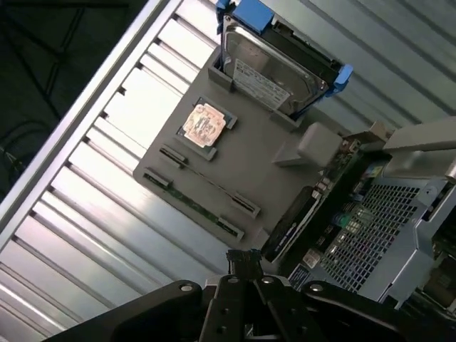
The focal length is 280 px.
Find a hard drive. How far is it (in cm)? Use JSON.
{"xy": [271, 65], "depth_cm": 23.4}
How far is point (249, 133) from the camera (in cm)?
35.8
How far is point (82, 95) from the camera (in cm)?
36.4
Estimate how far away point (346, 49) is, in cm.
37.3
